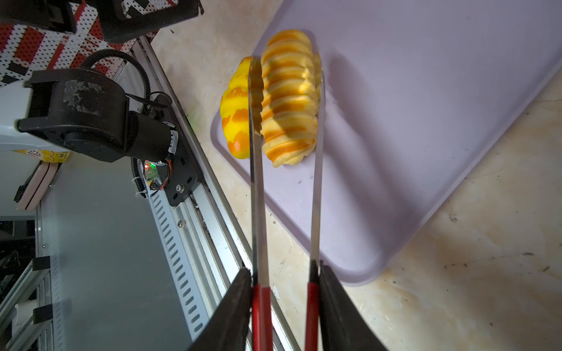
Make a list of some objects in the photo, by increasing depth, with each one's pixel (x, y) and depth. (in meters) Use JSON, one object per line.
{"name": "light purple tray", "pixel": [419, 91], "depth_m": 0.181}
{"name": "yellow toy food", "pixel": [234, 109], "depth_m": 0.231}

